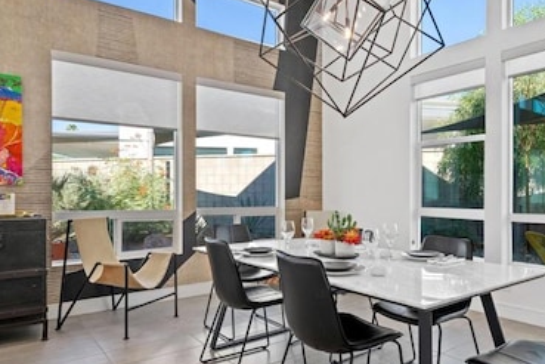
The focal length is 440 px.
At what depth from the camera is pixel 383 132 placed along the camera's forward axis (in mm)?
5464

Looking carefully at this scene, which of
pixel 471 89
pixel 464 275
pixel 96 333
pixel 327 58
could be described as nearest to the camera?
pixel 464 275

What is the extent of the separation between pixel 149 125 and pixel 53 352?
96.3 inches

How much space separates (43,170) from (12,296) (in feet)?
3.98

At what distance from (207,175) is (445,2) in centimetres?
344

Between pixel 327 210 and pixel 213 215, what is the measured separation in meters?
1.64

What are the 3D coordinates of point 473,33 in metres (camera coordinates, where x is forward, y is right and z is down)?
(4.57, 2.17, -1.59)

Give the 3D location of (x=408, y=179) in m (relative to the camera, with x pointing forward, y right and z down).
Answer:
(5.14, 1.65, -0.02)

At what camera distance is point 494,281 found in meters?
2.00

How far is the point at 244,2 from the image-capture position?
5.77m

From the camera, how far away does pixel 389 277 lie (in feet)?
7.33

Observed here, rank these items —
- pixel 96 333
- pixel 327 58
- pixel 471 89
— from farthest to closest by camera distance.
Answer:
1. pixel 327 58
2. pixel 471 89
3. pixel 96 333

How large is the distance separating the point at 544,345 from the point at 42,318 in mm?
3661

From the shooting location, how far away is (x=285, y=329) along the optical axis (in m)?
3.81

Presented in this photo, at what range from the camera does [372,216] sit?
18.3 ft

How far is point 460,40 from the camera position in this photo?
4.70m

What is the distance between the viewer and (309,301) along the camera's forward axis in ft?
6.60

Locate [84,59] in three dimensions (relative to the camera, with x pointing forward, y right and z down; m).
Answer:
(4.57, -1.80, -1.18)

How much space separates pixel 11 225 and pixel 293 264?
107 inches

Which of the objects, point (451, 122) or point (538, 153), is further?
point (451, 122)

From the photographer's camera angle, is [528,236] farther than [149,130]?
No

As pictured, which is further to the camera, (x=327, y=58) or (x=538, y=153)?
(x=327, y=58)

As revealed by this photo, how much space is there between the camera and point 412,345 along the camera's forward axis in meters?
3.15
